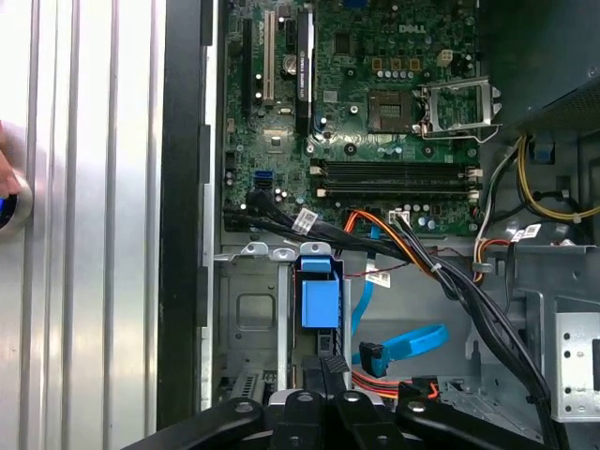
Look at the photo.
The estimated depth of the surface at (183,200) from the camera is 19.3 cm.
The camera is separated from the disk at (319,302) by 21.0 cm.
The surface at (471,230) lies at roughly 35.3 cm from the camera.
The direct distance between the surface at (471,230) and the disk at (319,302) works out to 21.4 cm.
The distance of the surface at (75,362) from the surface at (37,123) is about 24.0 cm.
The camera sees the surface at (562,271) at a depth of 24.7 cm.
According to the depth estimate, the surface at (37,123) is 36.9 cm from the camera.
